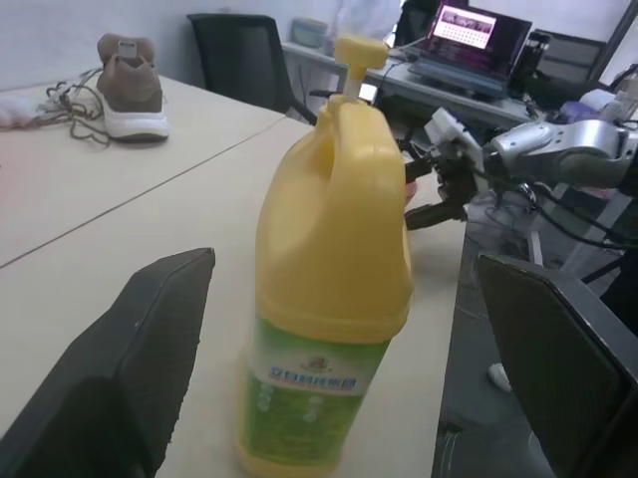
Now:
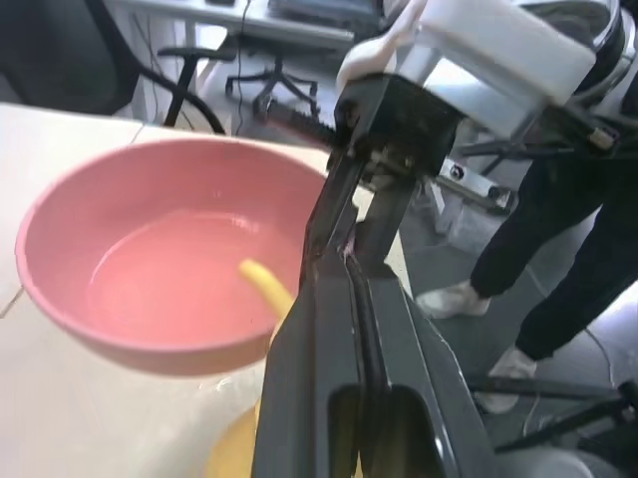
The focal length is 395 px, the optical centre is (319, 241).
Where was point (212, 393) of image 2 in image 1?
hidden
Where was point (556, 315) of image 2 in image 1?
out of view
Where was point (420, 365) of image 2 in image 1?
on the gripper
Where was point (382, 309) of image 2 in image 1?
on the gripper
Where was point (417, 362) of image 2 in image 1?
on the gripper
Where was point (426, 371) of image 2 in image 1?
on the gripper
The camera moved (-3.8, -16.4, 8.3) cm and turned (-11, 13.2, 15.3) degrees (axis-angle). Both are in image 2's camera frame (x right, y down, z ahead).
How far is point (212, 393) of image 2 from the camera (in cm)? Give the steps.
In image 1: hidden, so can't triangulate
Depth ≈ 32.4 cm
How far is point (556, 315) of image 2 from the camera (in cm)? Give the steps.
In image 1: out of view, so can't triangulate
Depth ≈ 100.0 cm
